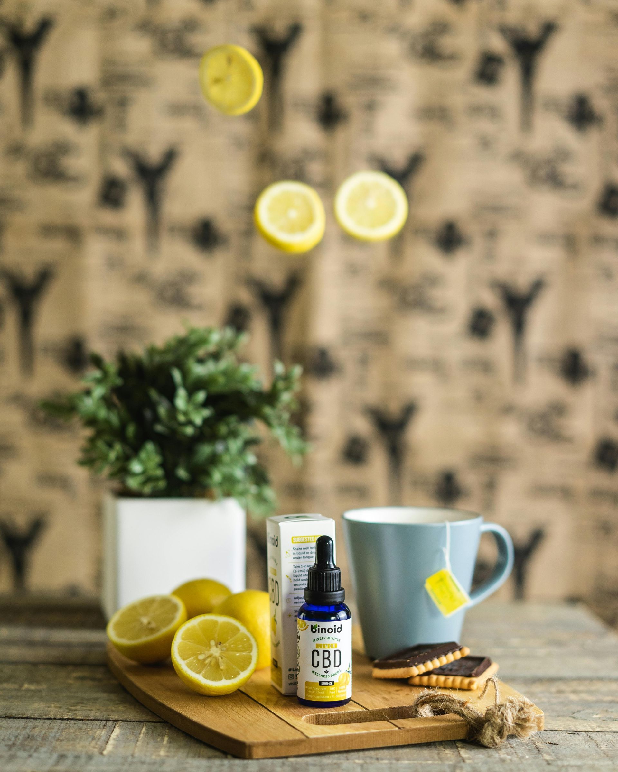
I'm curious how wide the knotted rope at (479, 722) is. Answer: About 1.5 in
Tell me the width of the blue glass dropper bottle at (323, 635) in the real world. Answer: About 1.3 in
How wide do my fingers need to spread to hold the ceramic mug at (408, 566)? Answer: About 4.2 in
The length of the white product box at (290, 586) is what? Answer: About 4.4 in
